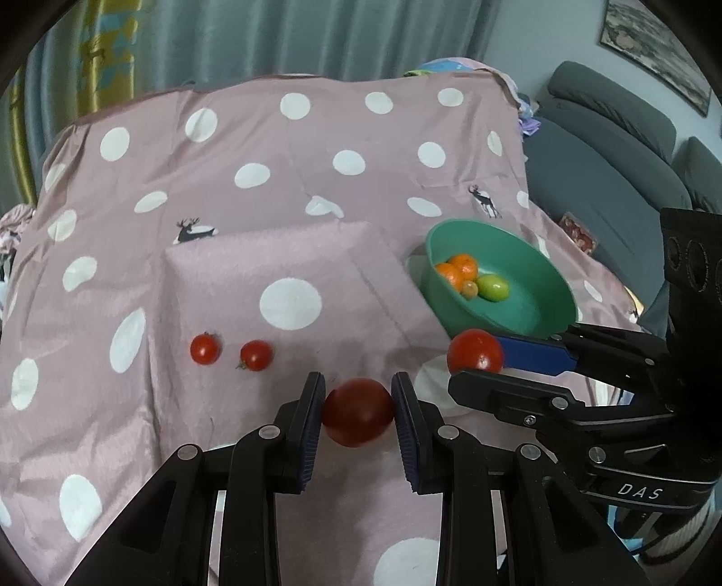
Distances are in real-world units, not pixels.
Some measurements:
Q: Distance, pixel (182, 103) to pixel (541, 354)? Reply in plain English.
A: Just about 639 millimeters.
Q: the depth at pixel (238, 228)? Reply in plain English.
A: Around 360 millimeters.
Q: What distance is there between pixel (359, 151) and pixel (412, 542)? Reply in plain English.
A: Close to 645 millimeters.
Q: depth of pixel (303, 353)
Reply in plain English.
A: It's 261 millimeters away.
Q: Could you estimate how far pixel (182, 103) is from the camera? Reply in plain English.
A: Maybe 341 millimeters.
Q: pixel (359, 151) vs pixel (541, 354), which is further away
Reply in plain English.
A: Pixel (359, 151) is further.
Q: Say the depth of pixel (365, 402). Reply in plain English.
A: 102 millimeters from the camera.
